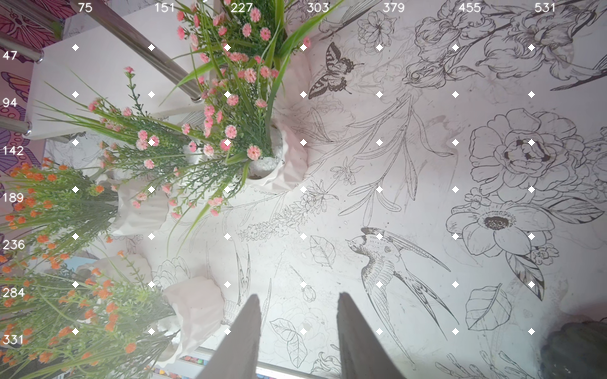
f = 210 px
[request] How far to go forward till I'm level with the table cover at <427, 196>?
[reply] approximately 7.0 inches
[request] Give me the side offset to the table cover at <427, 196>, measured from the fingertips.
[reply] 6.5 inches right
